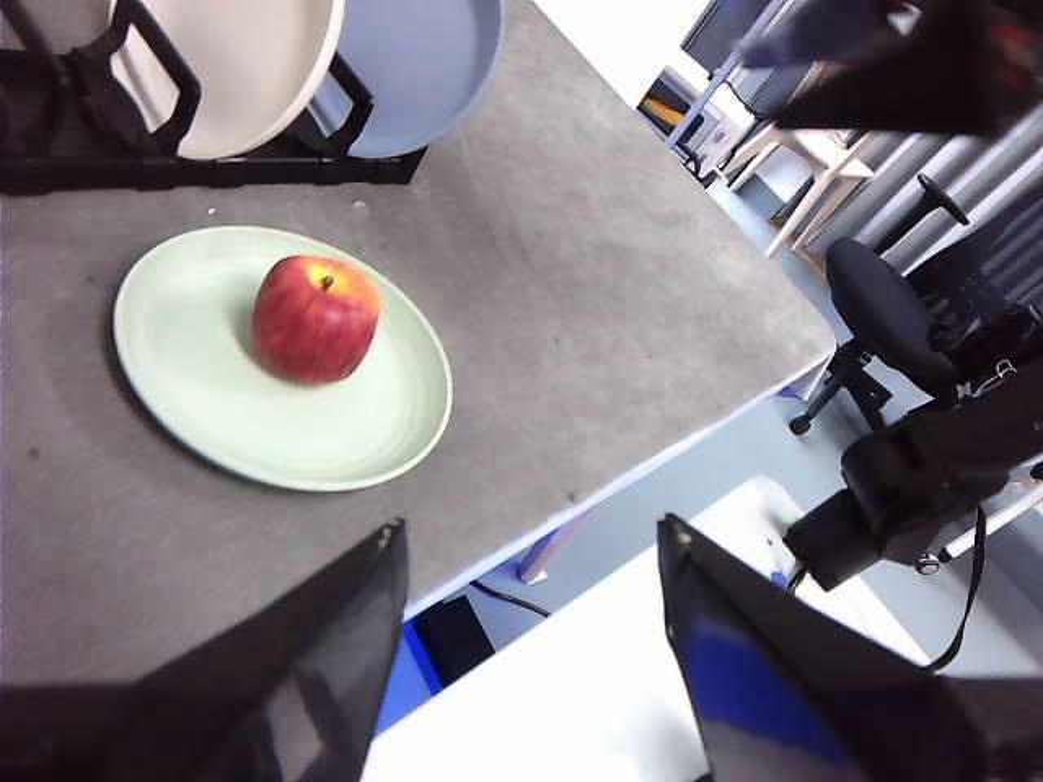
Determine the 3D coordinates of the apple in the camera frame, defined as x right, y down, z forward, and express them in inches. (-4.7, -1.8, 16.2)
